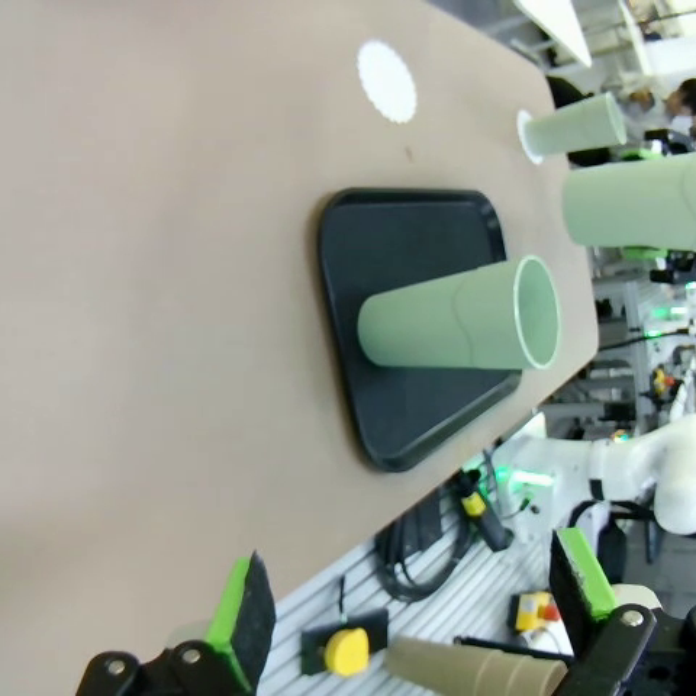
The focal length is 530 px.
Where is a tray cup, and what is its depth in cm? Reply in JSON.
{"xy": [463, 311], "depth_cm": 38.5}
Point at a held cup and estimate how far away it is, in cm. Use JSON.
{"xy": [659, 203], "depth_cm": 35.2}
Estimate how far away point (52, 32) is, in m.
0.251
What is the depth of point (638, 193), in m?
0.364
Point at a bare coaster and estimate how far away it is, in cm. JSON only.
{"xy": [386, 80], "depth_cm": 52.5}
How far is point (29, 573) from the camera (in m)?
0.237
